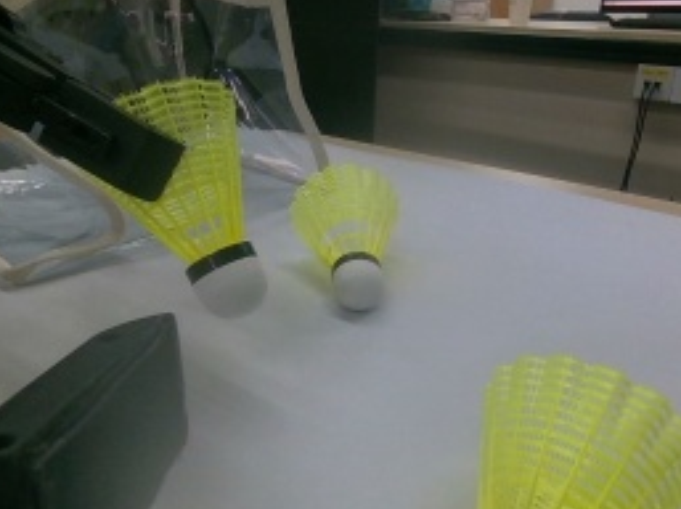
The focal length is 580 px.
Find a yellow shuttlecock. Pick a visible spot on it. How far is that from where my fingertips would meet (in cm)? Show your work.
Where the fingertips would meet: pixel (445, 329), depth ≈ 11.2 cm
Yellow shuttlecock: pixel (194, 218), depth ≈ 20.6 cm
Ahead = object depth - fingertip depth = 20.6 - 11.2 = 9.4 cm
Right of the fingertips ≈ -8.2 cm
Down from the fingertips ≈ -3.4 cm
Straight-line distance = √(ahead² + right² + down²) = √(9.4² + (-8.2)² + (-3.4)²) = 12.9 cm
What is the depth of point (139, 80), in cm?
34.4
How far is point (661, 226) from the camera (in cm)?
40.1
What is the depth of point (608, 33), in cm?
126.1
